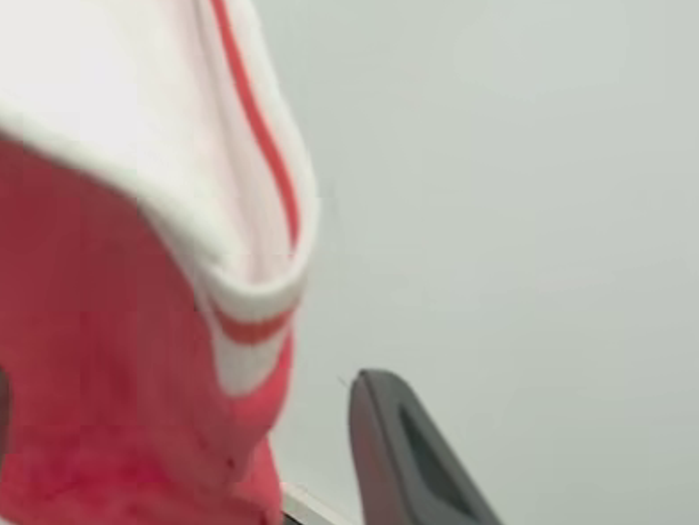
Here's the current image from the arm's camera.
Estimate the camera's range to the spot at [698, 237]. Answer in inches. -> 24.2
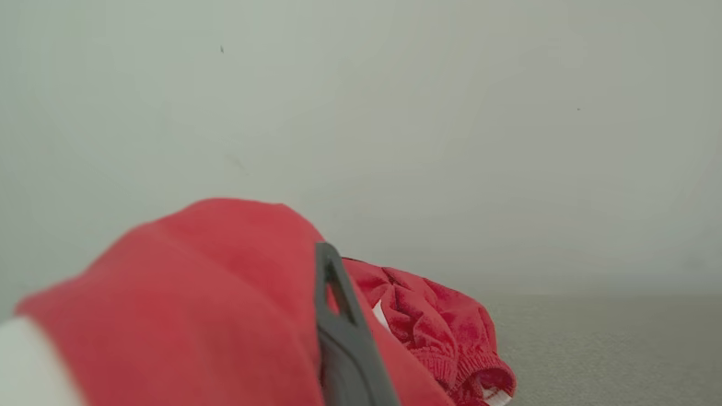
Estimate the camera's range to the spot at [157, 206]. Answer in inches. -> 25.7
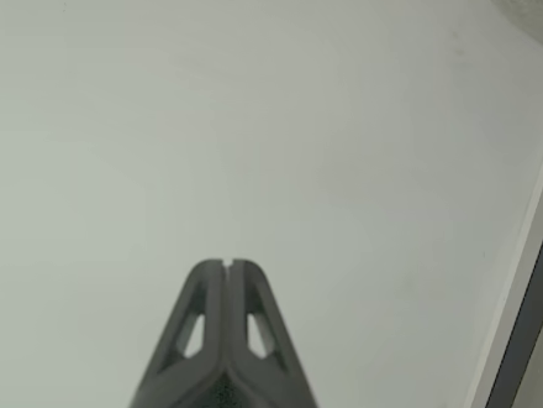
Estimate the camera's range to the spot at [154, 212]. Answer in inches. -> 26.8
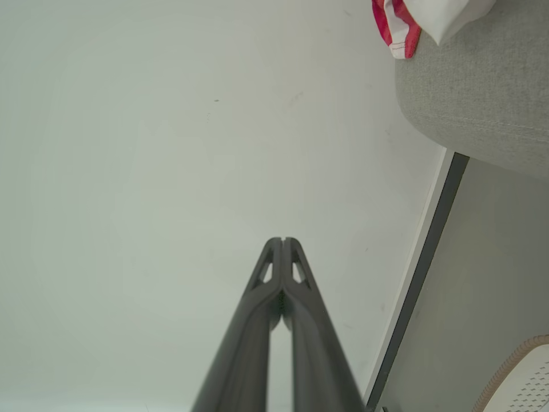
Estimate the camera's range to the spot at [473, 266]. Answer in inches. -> 23.8
